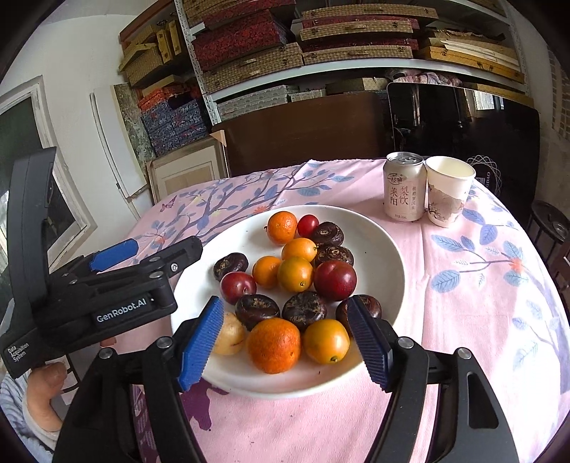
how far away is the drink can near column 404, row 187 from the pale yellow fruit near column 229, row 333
10.5 inches.
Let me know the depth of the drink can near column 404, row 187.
10.0 inches.
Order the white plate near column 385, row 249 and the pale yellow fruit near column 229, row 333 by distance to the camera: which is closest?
The pale yellow fruit.
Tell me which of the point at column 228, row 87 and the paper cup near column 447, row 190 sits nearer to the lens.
The paper cup near column 447, row 190.
